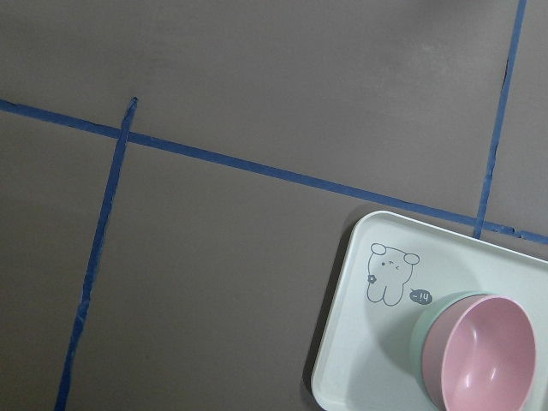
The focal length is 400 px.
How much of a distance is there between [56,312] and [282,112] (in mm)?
296

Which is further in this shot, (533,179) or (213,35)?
(533,179)

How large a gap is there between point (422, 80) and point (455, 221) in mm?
163

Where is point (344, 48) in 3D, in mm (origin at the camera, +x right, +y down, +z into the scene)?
(75, -171, 426)

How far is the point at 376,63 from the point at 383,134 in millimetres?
77

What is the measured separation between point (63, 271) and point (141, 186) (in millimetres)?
108

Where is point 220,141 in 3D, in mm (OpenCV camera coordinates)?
(-55, -67, 404)

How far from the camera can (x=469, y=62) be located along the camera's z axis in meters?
0.454

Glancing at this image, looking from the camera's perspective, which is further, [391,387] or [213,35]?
[391,387]

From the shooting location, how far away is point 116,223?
387 millimetres

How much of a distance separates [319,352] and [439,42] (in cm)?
36.6

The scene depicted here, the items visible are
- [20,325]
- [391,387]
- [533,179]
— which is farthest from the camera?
[533,179]

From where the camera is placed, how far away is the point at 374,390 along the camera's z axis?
44.0cm

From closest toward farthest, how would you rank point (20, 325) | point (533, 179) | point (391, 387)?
point (20, 325) → point (391, 387) → point (533, 179)

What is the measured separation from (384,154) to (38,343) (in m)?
0.397

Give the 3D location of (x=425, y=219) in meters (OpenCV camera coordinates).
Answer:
(0.170, 0.013, 0.449)

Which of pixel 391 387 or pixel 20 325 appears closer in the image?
pixel 20 325

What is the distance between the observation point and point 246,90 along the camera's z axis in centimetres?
40.8

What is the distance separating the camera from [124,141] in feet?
1.270

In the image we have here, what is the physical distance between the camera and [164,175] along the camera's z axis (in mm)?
395

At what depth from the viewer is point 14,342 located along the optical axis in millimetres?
372

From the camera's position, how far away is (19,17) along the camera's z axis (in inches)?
14.46

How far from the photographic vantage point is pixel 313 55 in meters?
0.420
